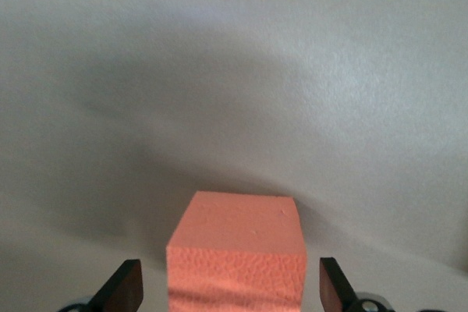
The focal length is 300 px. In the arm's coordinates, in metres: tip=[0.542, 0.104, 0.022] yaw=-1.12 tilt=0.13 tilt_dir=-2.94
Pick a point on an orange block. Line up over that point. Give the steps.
Orange block: pixel (236, 254)
Spot straight below the gripper: (231, 262)
Gap right in the image ~ 0.006 m
Gap up in the image ~ 0.028 m
Image right, in the arm's axes = (cos(yaw), sin(yaw)) = (cos(-1.12), sin(-1.12)) = (0.436, -0.900)
Image up, in the arm's axes = (-sin(yaw), cos(yaw)) = (0.900, 0.436)
Move = gap right * image right + gap up * image up = 0.006 * (0.436, -0.900) + 0.028 * (0.900, 0.436) = (0.028, 0.007) m
New position = tip + move = (0.542, 0.104) + (0.028, 0.007) = (0.570, 0.111) m
Distance to move = sqrt(0.028**2 + 0.007**2) = 0.029 m
Already lined up (within 0.02 m)? 0.029 >= 0.02, so no
